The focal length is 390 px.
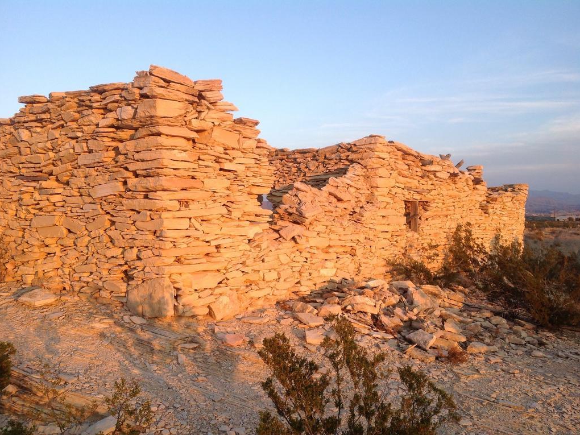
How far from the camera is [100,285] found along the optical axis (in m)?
5.96

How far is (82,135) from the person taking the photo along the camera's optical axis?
249 inches

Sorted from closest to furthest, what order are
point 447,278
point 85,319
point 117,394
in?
point 117,394 < point 85,319 < point 447,278

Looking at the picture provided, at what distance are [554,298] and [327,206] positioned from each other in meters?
4.30

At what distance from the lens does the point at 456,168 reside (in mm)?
11382

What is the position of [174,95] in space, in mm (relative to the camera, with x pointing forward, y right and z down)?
(5695, -1671, -1758)

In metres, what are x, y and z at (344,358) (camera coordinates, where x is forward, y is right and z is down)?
(3.41, 0.47, 1.22)

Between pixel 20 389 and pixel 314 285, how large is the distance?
4664 millimetres

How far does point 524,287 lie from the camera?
7351 mm

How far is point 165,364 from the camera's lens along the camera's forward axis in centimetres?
452

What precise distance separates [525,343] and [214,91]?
625 centimetres

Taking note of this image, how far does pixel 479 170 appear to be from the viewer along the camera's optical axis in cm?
1294

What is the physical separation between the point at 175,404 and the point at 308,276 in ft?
12.7

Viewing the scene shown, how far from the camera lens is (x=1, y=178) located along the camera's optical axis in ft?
24.6

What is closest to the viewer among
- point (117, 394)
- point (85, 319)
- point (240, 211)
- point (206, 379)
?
point (117, 394)

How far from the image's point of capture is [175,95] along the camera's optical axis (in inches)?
225

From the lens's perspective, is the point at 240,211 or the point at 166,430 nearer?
the point at 166,430

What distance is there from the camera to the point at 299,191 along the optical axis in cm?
773

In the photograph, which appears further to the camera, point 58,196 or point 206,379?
point 58,196

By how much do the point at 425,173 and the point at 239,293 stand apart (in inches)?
246

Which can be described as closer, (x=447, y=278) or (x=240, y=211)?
(x=240, y=211)

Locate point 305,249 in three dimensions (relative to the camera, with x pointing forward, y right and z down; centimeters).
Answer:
(722, 28, 59)

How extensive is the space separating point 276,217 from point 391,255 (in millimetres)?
3007
